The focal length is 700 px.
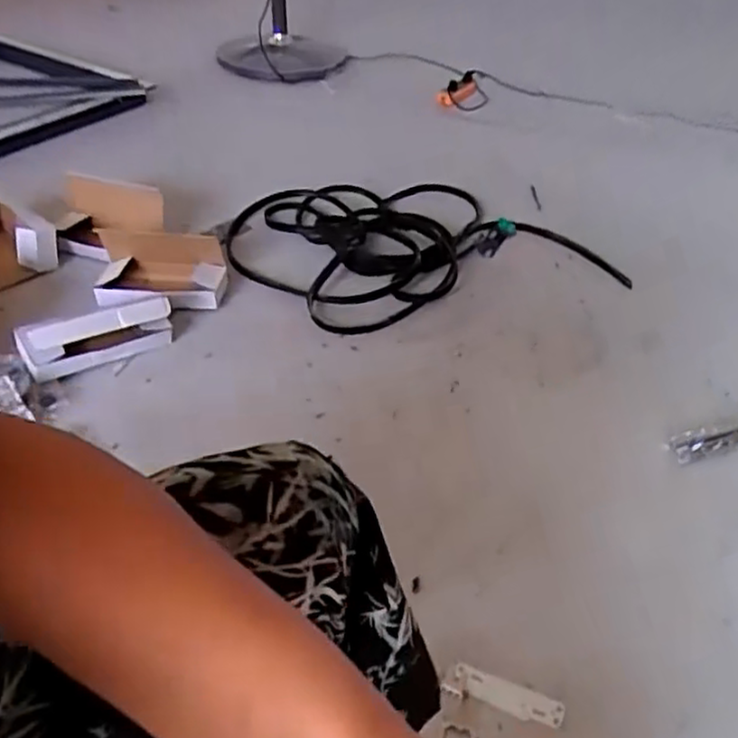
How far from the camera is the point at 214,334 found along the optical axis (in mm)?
1297

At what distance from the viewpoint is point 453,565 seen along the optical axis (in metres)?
0.950

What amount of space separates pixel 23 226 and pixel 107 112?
2.771ft

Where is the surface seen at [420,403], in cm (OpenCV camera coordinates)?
(8.7, 5.7, 117.1)

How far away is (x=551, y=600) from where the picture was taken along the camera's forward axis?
94.1cm

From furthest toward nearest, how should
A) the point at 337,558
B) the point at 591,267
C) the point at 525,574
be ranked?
the point at 591,267
the point at 525,574
the point at 337,558

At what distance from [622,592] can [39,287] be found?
1.219 meters

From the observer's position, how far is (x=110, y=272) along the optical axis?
4.701ft

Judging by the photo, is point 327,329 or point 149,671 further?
point 327,329

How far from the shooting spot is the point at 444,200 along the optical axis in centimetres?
172.0

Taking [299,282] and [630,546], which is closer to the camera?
[630,546]

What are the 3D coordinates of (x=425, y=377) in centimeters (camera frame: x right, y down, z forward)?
(10.1, 1.4, 122.7)

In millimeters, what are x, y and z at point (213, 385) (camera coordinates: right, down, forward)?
(-264, 26, 1232)

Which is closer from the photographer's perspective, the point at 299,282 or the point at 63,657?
the point at 63,657

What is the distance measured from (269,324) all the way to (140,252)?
309 mm

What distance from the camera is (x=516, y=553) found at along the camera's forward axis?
98.2 centimetres

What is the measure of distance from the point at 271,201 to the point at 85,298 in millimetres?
496

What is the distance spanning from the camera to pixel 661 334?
1348mm

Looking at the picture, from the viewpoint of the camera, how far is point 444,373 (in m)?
1.245

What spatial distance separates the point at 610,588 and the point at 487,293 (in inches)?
27.07

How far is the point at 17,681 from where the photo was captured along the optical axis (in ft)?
1.132

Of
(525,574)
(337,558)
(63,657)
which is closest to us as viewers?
(63,657)

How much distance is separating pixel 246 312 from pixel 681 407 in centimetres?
81.7
